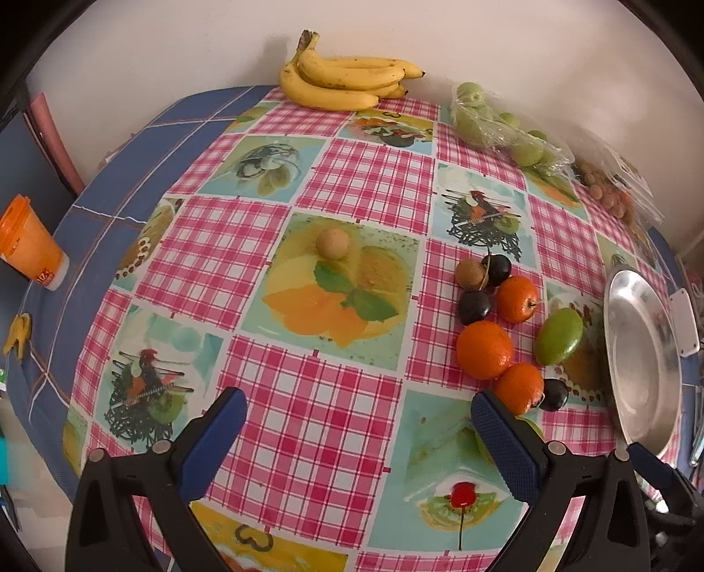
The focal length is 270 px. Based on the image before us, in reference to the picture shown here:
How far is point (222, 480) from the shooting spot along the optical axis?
14.0 cm

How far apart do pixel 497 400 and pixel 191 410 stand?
0.189m

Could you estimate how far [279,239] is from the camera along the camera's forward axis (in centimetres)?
21.8

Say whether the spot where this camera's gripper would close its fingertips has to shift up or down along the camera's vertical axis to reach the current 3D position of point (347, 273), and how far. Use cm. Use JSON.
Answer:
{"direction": "up", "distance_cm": 6.3}

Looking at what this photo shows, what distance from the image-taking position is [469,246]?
0.745 ft

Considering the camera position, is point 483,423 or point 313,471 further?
point 313,471

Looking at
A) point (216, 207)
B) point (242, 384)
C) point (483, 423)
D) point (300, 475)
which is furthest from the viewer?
point (216, 207)

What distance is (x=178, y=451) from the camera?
0.197ft

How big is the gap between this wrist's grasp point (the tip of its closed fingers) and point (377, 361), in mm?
53

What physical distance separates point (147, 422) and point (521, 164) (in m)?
0.511

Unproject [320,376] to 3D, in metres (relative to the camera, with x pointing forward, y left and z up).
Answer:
(0.175, 0.024, -0.044)

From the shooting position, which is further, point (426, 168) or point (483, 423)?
point (426, 168)

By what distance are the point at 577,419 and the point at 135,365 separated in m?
0.383

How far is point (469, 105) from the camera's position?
0.287 metres

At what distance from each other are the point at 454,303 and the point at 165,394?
23.6cm

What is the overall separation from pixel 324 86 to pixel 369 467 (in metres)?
0.455

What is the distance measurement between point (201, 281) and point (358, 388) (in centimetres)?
15.3

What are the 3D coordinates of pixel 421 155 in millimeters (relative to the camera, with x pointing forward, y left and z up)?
(275, -76, 182)

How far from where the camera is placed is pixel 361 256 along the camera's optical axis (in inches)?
8.46

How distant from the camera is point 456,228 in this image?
0.235m

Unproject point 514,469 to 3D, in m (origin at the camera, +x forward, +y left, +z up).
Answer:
(0.067, -0.052, -0.053)

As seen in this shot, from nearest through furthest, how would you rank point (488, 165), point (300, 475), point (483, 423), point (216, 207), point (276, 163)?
point (483, 423), point (300, 475), point (216, 207), point (276, 163), point (488, 165)

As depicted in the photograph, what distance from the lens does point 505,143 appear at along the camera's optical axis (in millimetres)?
264

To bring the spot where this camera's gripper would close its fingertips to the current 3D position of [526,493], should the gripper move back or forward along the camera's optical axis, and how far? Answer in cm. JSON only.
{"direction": "back", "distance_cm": 7.4}

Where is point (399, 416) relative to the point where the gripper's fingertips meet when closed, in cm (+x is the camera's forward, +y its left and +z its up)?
(3.6, -2.8, -3.5)

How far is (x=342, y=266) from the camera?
8.29 inches

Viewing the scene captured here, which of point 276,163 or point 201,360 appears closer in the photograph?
point 201,360
